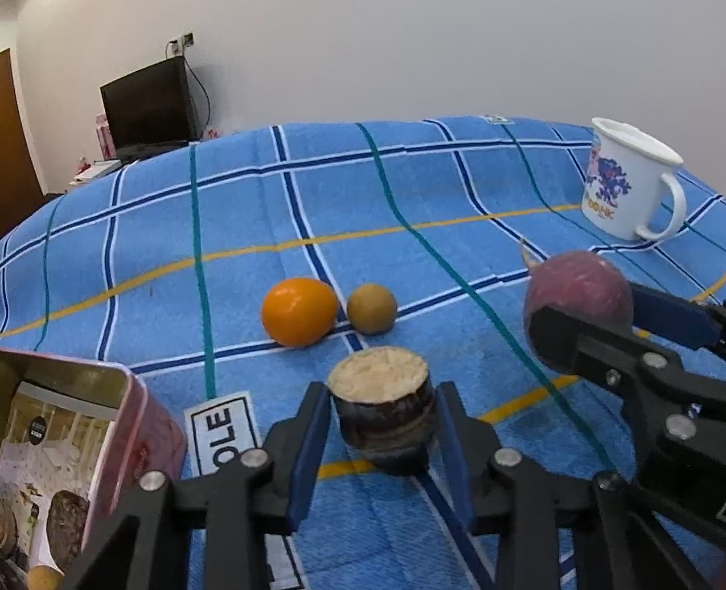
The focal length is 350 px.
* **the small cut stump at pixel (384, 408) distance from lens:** 4.4 in
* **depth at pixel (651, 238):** 9.3 in
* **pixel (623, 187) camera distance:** 9.1 in
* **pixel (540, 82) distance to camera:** 35.1 in
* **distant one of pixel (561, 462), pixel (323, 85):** pixel (323, 85)
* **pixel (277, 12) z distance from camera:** 40.2 in
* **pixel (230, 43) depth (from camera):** 45.5 in
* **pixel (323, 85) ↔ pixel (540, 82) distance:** 31.7 in
